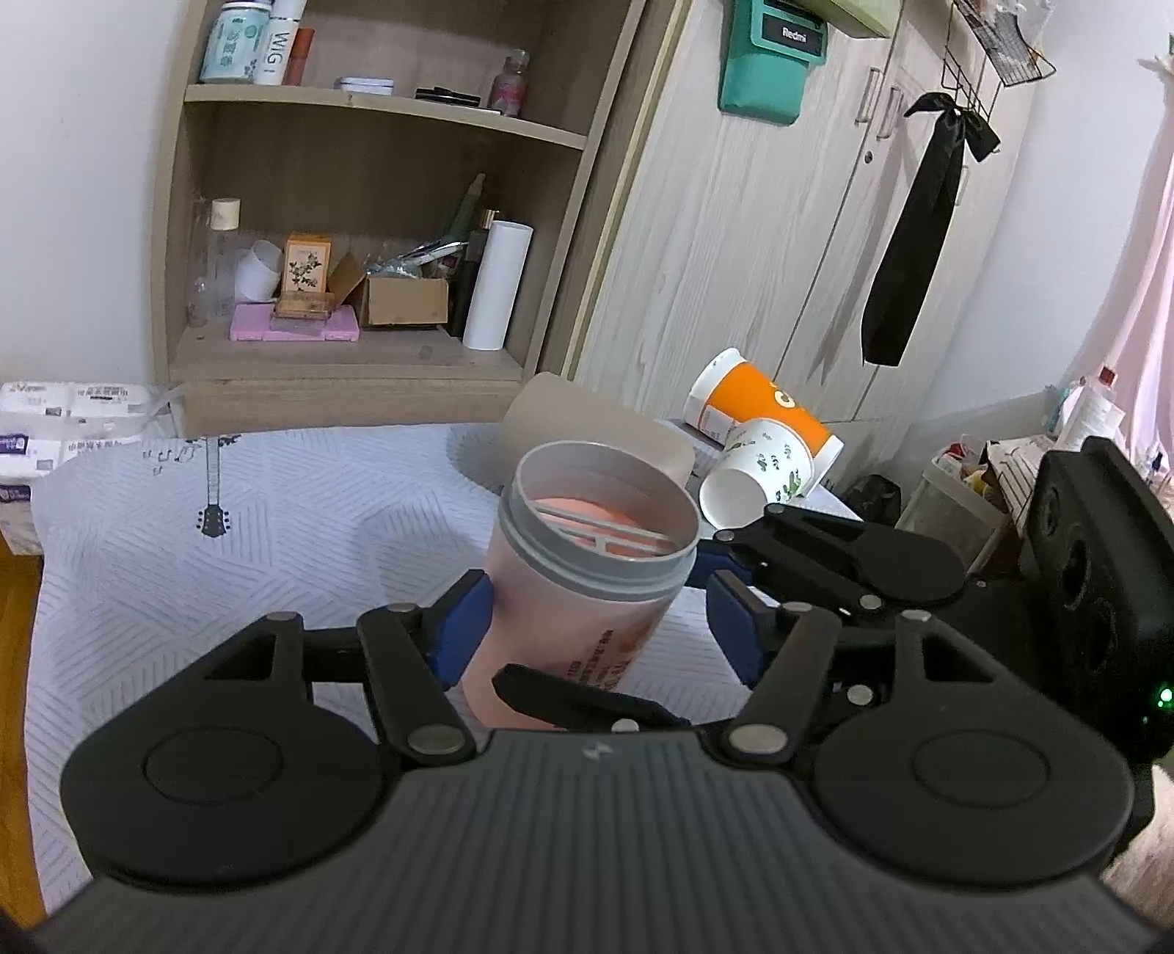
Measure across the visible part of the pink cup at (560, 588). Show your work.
Real span ≈ 5.2 cm
Endpoints: (487, 572), (664, 612)
Span in pixels = √((664 − 487)² + (612 − 572)²) = 181 px
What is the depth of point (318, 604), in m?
0.222
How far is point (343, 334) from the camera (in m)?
0.633
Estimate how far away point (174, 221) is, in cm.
41.4
